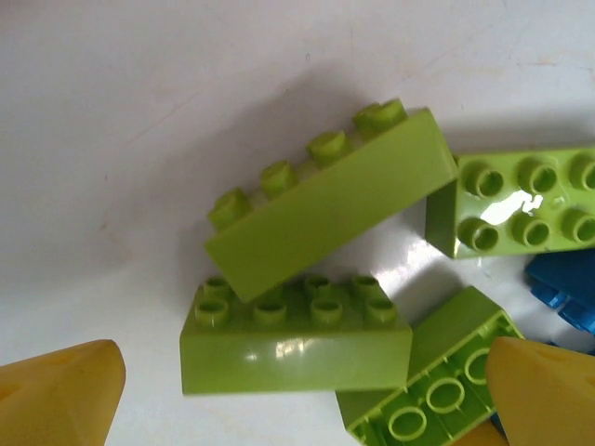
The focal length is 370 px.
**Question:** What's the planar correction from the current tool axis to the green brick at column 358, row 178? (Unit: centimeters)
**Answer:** Right 1.3 cm, up 4.3 cm.

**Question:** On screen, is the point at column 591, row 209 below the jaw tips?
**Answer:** No.

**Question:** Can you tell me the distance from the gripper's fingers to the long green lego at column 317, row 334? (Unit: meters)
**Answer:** Around 0.008 m.

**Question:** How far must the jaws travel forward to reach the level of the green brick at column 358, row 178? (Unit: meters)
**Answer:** Around 0.015 m.

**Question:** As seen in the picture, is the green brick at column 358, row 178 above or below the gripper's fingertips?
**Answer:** Above.

